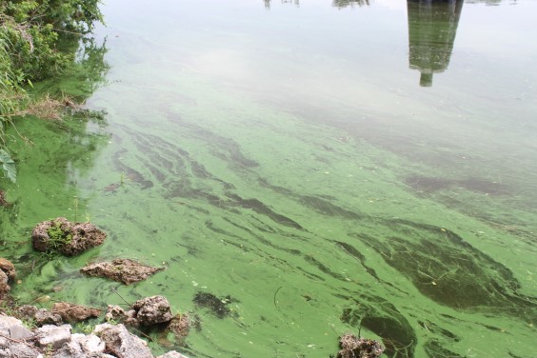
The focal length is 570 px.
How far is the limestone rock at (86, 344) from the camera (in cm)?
285.2
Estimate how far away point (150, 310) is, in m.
3.229
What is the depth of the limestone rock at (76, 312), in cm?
330.3
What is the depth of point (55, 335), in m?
2.848
